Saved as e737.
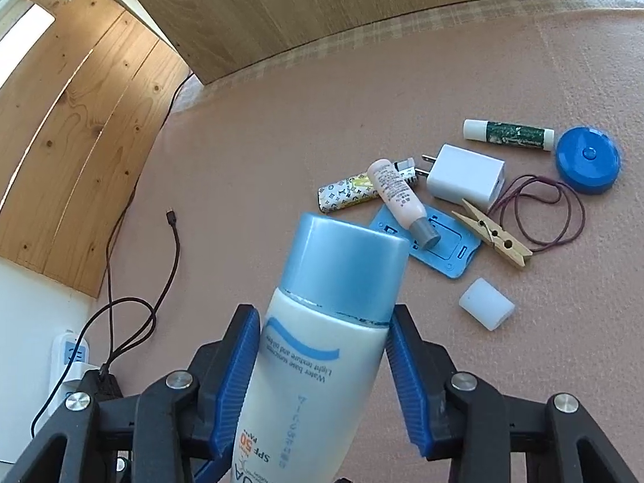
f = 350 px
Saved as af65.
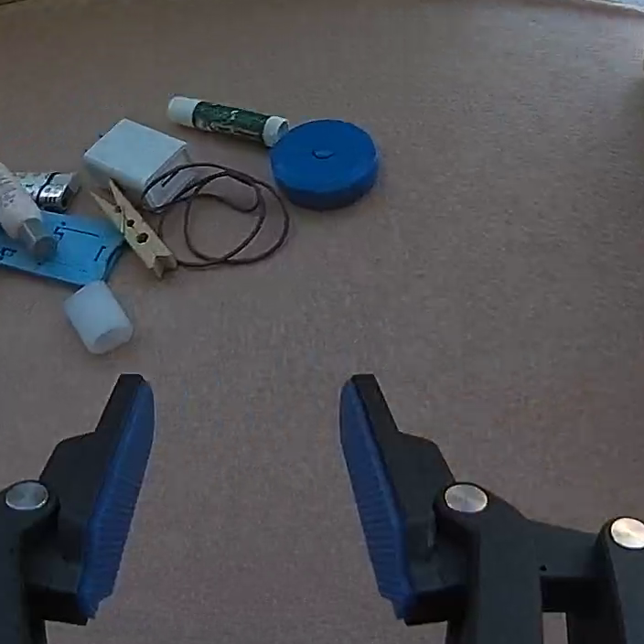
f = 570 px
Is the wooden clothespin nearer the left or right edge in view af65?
left
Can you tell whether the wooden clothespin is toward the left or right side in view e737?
right
